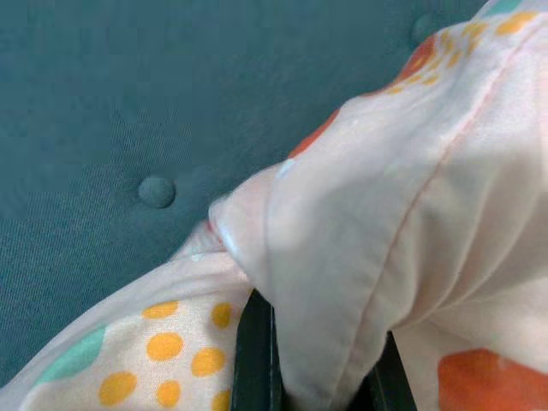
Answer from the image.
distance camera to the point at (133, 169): 22.8 cm.
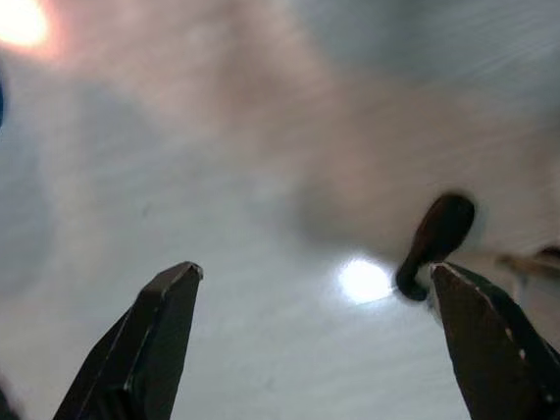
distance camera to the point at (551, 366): 6.8 cm.
